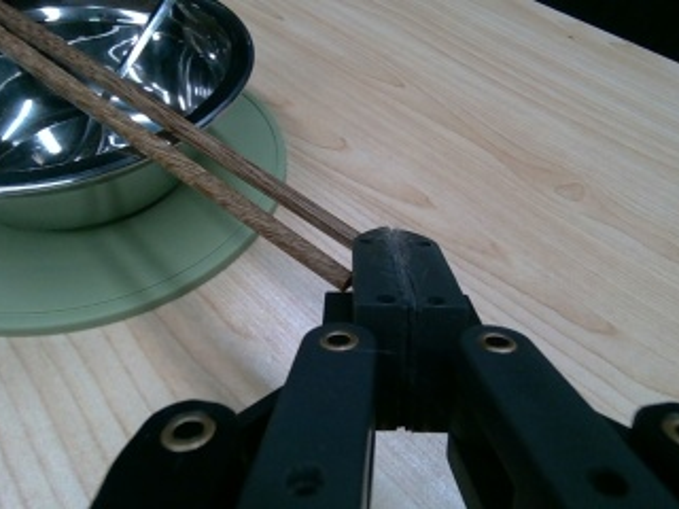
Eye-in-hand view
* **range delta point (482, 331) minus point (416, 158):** -138 mm
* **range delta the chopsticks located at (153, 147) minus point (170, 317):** -48 mm
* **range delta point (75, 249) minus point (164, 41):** -28 mm
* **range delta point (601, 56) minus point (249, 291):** 132 mm
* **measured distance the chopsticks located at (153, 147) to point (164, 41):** 110 mm
